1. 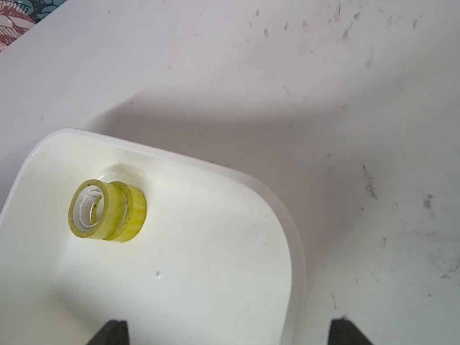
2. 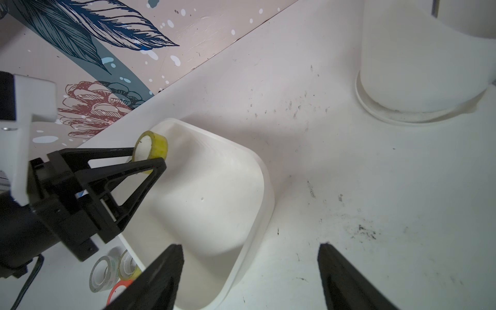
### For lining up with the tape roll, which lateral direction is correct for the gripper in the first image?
left

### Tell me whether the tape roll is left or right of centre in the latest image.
left

